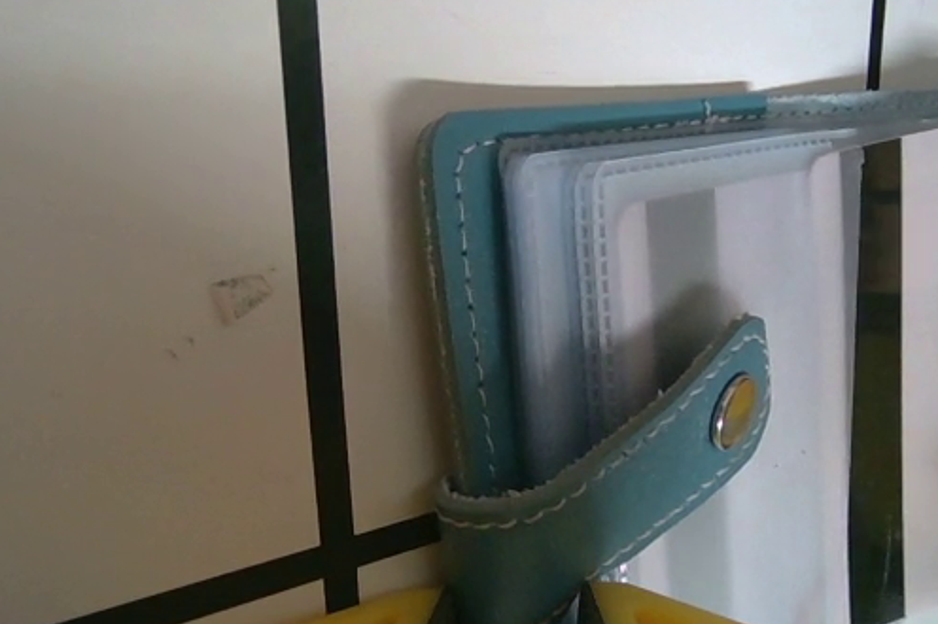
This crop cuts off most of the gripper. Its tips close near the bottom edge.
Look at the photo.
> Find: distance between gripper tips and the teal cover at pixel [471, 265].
Roughly 4.5 cm
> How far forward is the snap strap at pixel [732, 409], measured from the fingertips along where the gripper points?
Roughly 0.8 cm
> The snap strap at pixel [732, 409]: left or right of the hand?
Right
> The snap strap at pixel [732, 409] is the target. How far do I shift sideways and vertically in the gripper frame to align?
2.6 cm to the right and 2.5 cm up
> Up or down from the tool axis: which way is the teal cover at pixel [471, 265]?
Up
